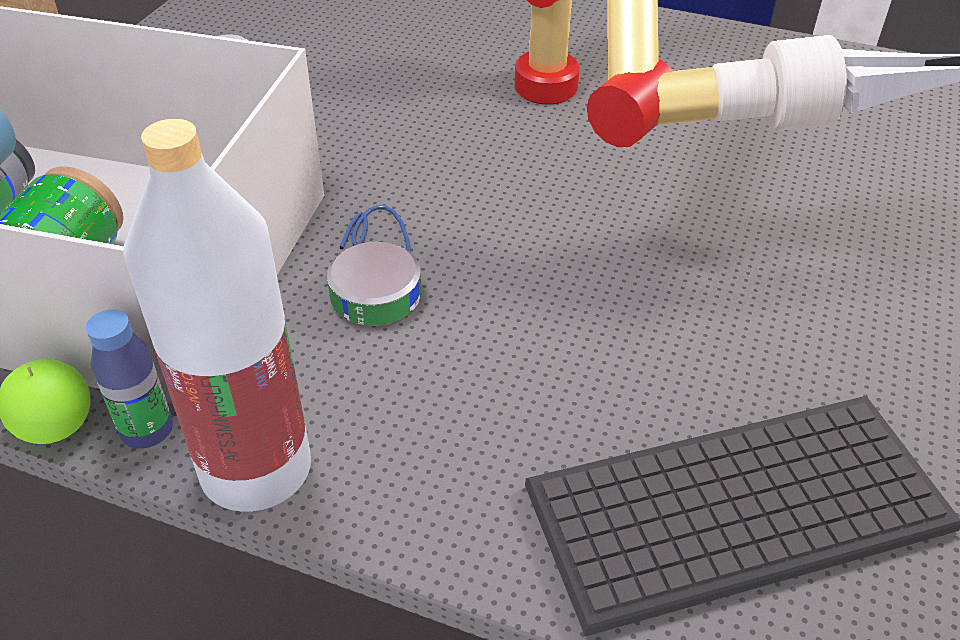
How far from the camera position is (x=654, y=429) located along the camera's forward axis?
2.584 ft

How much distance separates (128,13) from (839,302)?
9.672ft

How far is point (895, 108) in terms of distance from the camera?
1134mm

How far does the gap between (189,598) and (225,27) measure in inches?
39.36

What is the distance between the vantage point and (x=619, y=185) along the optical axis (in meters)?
1.022

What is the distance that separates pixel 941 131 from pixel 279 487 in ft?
2.800

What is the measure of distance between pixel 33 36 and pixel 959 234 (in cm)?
94.9

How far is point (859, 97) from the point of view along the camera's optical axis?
0.812 meters

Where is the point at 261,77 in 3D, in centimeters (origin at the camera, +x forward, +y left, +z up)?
(91.4, 20.9, 23.2)

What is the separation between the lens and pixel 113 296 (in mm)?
720

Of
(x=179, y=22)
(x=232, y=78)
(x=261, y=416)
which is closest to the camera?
(x=261, y=416)

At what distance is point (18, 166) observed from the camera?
37.46 inches

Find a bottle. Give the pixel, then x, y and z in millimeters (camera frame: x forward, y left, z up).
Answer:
[128,380], at (714, 263, -45)

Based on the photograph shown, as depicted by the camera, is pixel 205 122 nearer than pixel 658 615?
No

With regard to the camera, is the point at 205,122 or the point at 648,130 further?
the point at 205,122

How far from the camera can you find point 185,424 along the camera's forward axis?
26.38 inches

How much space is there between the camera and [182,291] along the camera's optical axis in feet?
1.853

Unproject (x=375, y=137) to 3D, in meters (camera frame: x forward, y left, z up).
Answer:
(1.080, 0.118, 0.206)
